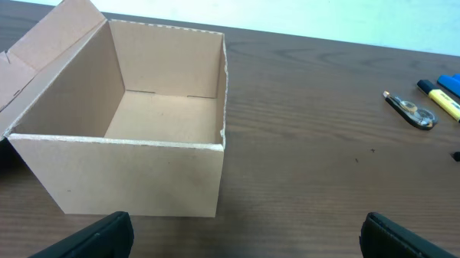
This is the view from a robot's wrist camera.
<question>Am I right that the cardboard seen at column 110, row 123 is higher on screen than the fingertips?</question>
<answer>yes</answer>
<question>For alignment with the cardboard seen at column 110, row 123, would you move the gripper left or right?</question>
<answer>left</answer>
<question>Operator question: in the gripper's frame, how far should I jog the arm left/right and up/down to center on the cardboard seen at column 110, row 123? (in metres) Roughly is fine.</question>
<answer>left 0.16, down 0.05</answer>
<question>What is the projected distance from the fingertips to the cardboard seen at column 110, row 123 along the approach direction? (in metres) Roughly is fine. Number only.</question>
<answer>0.21</answer>
